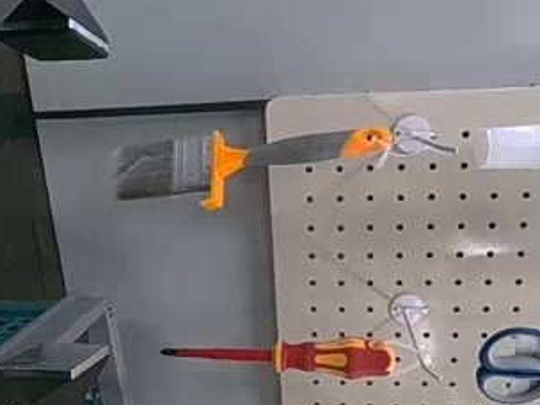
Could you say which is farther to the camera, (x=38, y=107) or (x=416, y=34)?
(x=38, y=107)

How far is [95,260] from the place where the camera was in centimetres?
46.1

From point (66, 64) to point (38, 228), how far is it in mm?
179

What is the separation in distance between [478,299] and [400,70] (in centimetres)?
23.9

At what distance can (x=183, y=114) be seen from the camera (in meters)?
0.405

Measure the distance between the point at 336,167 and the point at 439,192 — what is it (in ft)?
0.328

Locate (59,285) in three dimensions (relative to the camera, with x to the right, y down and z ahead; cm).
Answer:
(-24.6, 9.8, 46.9)

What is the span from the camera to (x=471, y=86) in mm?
353

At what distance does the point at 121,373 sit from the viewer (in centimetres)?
31.0

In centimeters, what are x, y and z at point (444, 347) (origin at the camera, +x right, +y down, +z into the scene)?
(18.1, 15.0, 38.4)

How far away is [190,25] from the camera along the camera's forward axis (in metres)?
0.384

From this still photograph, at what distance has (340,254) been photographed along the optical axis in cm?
38.1

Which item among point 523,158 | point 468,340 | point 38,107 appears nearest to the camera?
point 523,158

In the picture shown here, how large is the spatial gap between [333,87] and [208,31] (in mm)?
134

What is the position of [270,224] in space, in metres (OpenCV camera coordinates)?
(0.002, 0.024, 0.416)

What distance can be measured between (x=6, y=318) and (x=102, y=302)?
6.7 cm

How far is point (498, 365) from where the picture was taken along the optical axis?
28.8 centimetres

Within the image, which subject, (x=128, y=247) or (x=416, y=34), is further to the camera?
(x=128, y=247)

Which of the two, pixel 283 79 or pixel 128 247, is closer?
pixel 283 79

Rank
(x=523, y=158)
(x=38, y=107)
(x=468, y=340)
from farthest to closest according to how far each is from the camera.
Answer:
(x=38, y=107), (x=468, y=340), (x=523, y=158)

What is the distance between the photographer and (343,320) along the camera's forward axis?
0.395 m

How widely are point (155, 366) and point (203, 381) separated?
6.1 centimetres

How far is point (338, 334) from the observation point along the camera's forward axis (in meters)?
0.399
